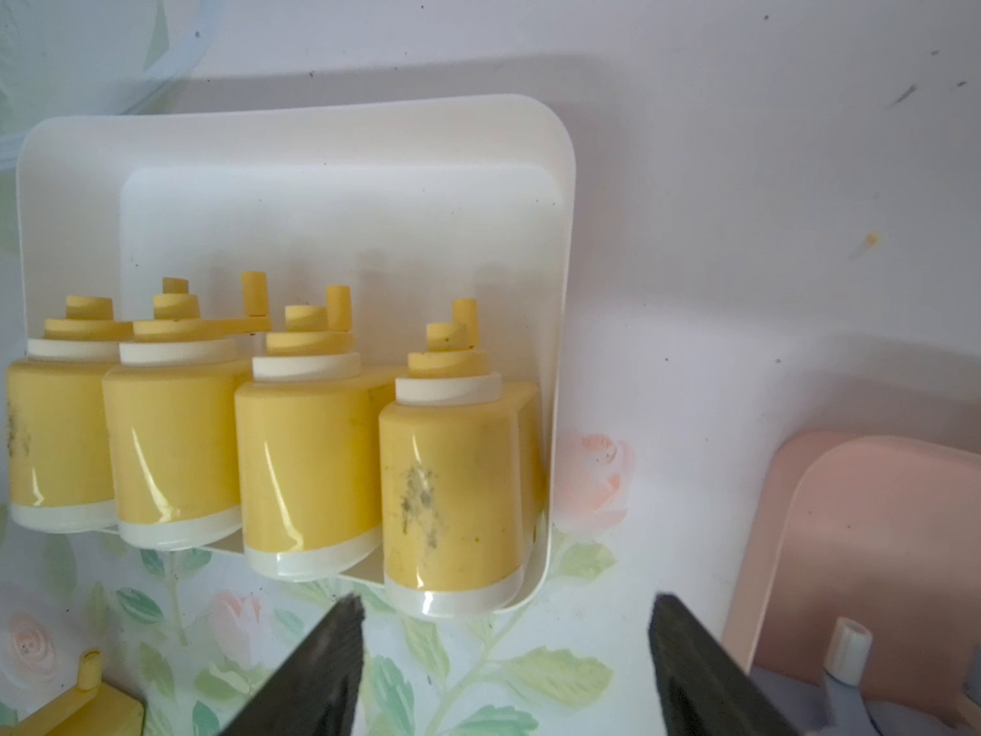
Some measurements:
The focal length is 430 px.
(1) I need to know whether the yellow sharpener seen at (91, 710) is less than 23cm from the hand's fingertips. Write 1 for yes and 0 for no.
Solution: 0
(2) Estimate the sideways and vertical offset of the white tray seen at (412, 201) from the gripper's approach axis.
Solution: left: 4.8cm / up: 6.0cm
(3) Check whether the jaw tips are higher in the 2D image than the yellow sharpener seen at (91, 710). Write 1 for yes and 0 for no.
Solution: 1
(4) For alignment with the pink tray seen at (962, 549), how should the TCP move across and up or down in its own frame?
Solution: right: 17.9cm / down: 4.9cm
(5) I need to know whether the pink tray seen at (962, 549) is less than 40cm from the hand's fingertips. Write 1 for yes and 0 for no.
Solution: 1
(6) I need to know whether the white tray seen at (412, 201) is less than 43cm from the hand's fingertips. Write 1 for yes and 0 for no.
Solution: 1
